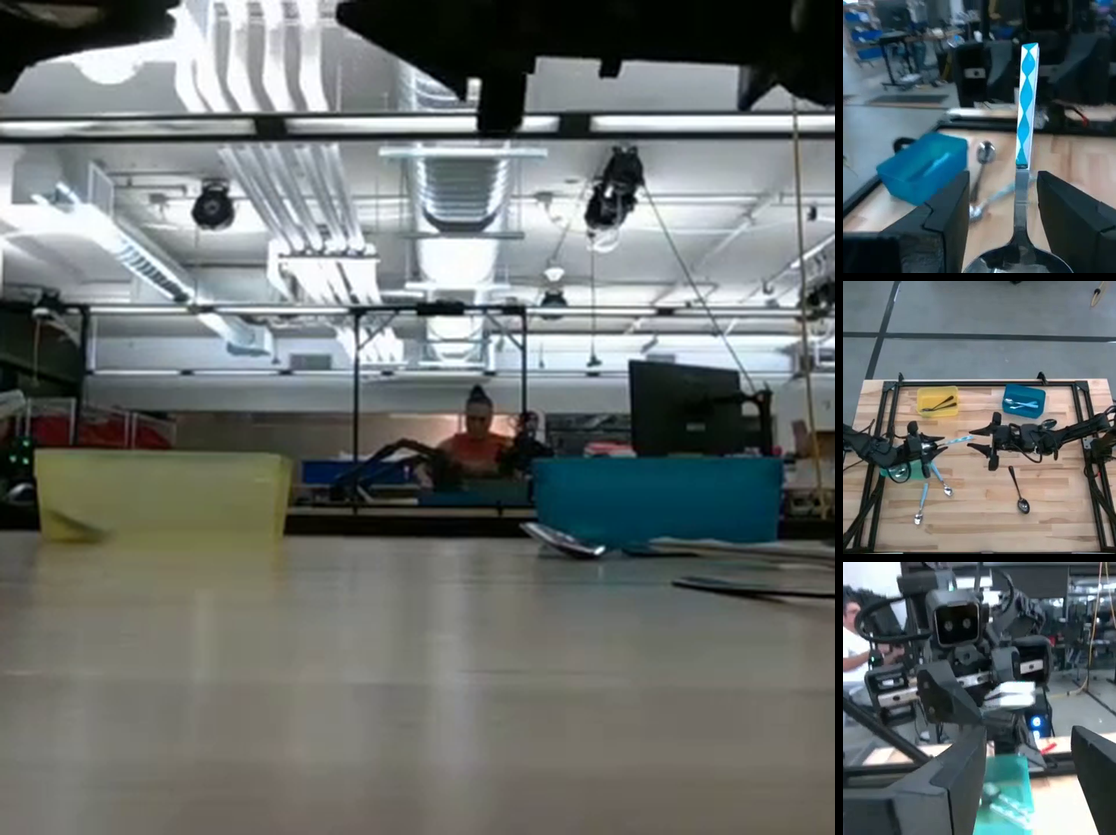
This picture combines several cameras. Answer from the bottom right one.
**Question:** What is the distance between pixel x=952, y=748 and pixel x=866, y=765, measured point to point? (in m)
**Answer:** around 0.602 m

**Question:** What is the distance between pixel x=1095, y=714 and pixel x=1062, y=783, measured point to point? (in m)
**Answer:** around 2.819 m

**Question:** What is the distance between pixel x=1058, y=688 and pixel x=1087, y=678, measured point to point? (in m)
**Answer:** around 0.537 m

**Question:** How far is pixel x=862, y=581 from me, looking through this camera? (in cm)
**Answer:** around 369.7 cm

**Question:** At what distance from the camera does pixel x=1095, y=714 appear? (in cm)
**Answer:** around 300.2 cm

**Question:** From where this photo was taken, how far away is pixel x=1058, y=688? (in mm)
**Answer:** around 4177 mm

